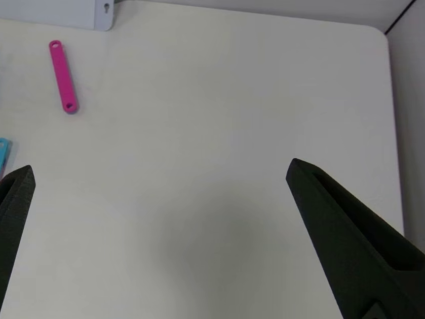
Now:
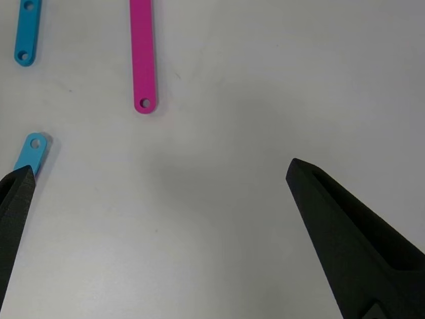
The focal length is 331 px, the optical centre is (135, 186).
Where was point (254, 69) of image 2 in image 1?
[137, 76]
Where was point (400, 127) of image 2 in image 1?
[234, 89]
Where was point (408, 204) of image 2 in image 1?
[252, 130]
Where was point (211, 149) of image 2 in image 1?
[120, 126]
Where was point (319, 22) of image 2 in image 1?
[170, 45]
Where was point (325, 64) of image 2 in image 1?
[180, 65]
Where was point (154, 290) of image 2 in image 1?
[99, 222]
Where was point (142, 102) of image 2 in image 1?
[69, 106]
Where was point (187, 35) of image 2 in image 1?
[91, 66]
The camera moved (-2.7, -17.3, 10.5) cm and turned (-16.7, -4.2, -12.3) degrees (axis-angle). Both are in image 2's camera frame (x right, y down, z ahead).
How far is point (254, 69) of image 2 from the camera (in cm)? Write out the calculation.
In image 1: (137, 76)
Lens distortion: small
Corrected for the turn = (137, 76) rotated by (16.7, 4.2, 12.3) degrees = (202, -40)
Shift in y = -40 - 69 = -109 px
Pixels from centre = -40 - 186 = -226 px
Depth = (focal length × move down - pixels from centre × move ahead) / shift = (331 × (-17.3) - (-226) × 10.5) / (-109) = (-5726.3 - (-2373)) / (-109) = -3353.3 / (-109) = 30.8 cm
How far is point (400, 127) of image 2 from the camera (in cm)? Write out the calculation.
In image 1: (234, 89)
Lens distortion: small
Corrected for the turn = (234, 89) rotated by (16.7, 4.2, 12.3) degrees = (310, -1)
Shift in y = -1 - 127 = -128 px
Pixels from centre = -1 - 186 = -187 px
Depth = (focal length × move down - pixels from centre × move ahead) / shift = (331 × (-17.3) - (-187) × 10.5) / (-128) = (-5726.3 - (-1963.5)) / (-128) = -3762.8 / (-128) = 29.4 cm
